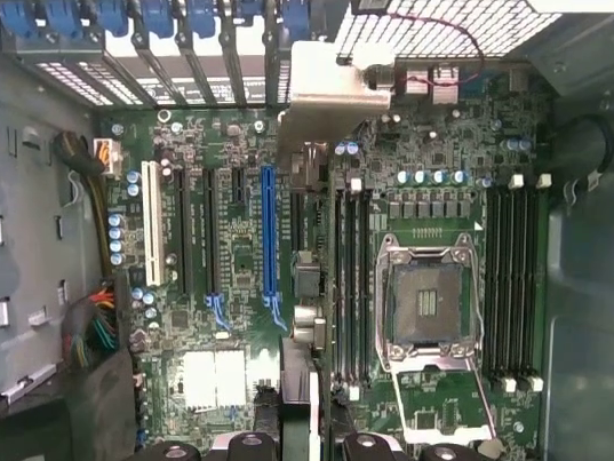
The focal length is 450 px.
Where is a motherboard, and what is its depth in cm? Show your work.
Location: (392, 260)
Endpoints: (111, 259), (543, 271)
Size in pixels = sqrt((543 - 111)^2 + (271 - 259)^2) = 432 px
Real size ≈ 31.6 cm
Distance from the camera = focal length * real size / size in pixels = 450 * 31.6 / 432 = 32.9 cm
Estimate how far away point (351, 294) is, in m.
0.330
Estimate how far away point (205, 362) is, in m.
0.329
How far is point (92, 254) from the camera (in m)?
0.311
